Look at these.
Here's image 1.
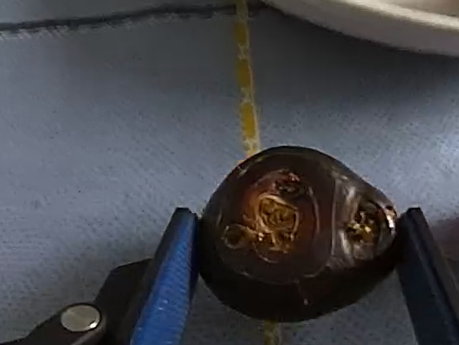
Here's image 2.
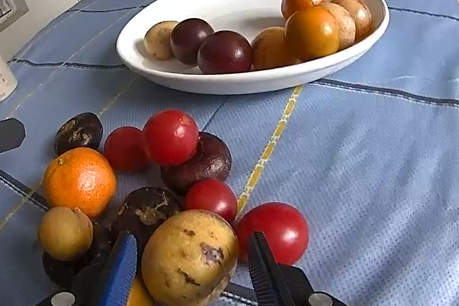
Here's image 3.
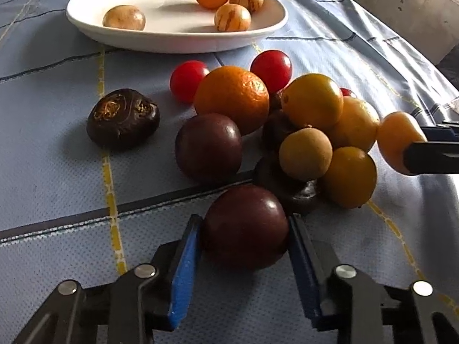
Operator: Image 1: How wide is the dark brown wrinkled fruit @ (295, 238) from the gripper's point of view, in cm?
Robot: 4.3
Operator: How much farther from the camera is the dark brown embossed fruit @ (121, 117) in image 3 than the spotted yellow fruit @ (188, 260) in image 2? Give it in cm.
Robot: 3.0
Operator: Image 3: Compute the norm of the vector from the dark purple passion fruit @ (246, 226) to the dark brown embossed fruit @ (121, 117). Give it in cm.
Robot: 9.9
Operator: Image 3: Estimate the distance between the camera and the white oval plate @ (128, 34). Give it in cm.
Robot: 17.4
